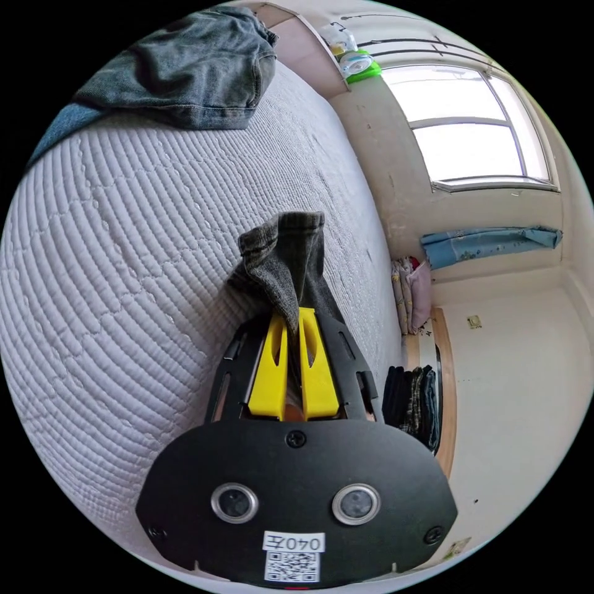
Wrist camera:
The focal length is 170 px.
Of point [448, 284] and point [198, 372], the shallower in depth is point [198, 372].
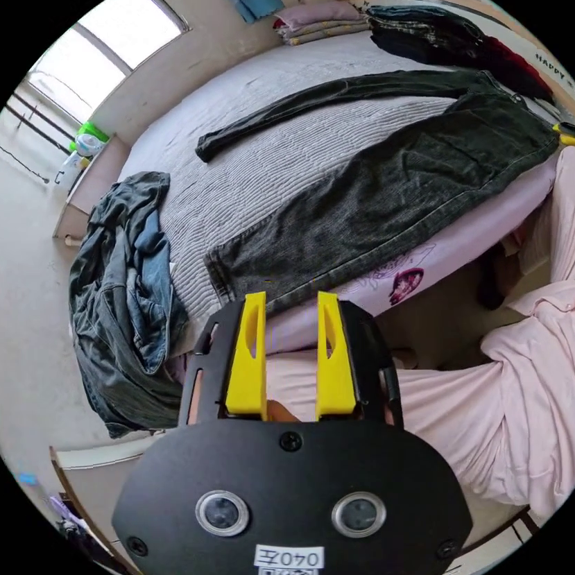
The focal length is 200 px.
Of point [175, 231] and point [300, 147], the shallower in depth is point [300, 147].
